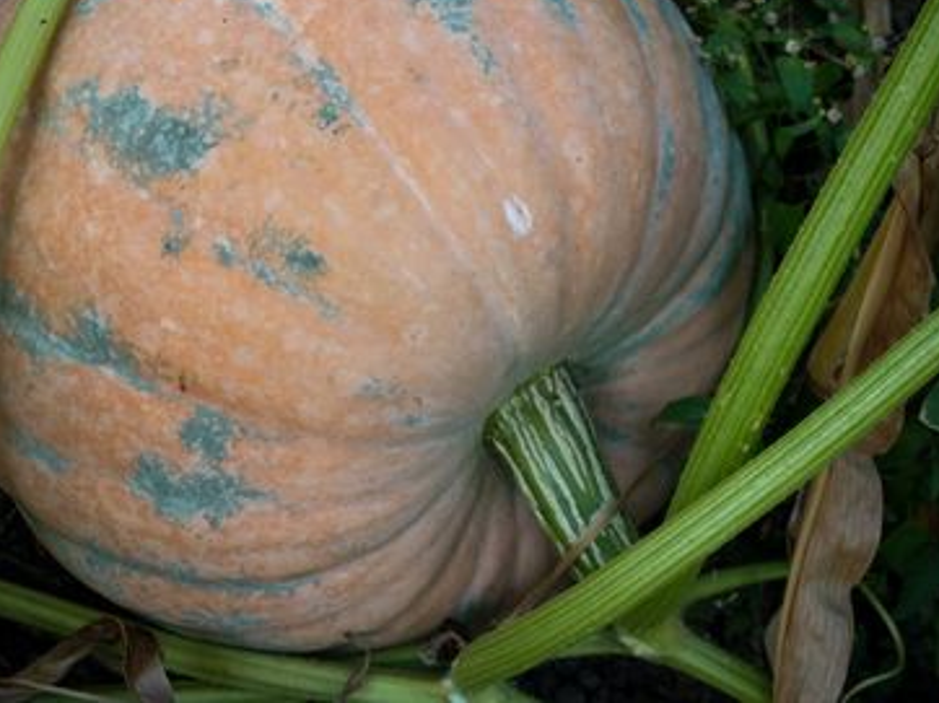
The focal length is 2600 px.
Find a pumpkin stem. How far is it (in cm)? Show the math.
Position in the image: (561, 468)
Edges: (525, 382), (603, 564)
Span in the image = sqrt((603 - 525)^2 + (564 - 382)^2) = 198 px
Actual span ≈ 8.2 cm
Depth = focal length * actual span / span in the image = 2600 * 8.2 / 198 = 107.7 cm
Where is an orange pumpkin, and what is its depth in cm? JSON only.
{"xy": [338, 232], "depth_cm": 99.0}
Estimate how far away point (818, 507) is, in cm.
110.0
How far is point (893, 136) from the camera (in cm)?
100.1
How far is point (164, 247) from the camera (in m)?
0.999
